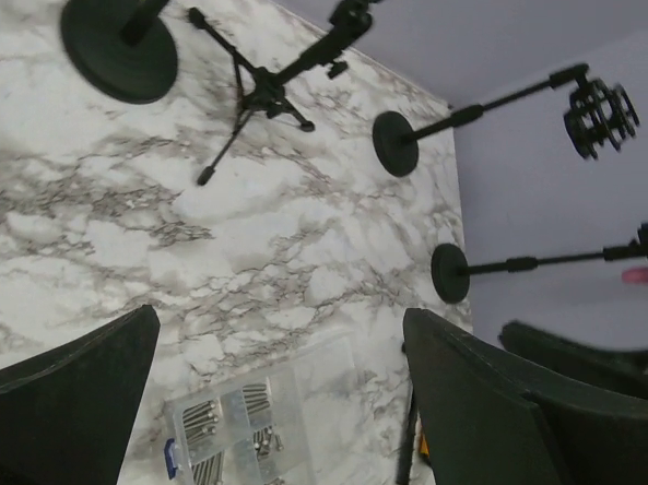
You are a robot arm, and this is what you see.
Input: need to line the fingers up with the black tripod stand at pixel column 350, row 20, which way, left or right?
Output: right
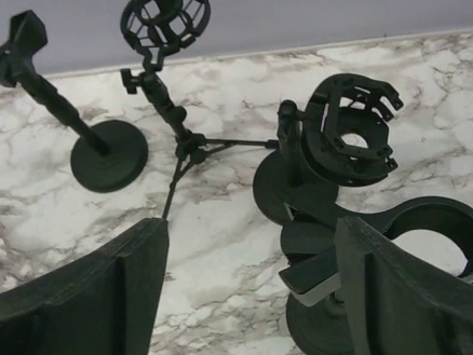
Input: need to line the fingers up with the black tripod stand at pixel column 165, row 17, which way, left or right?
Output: left
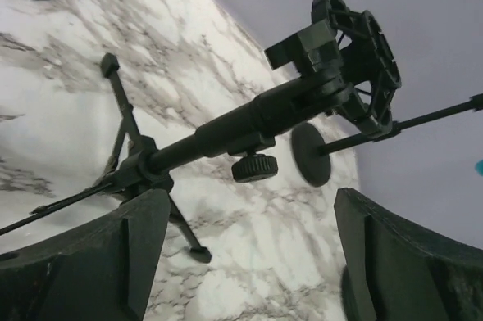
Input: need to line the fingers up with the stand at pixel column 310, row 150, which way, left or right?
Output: right
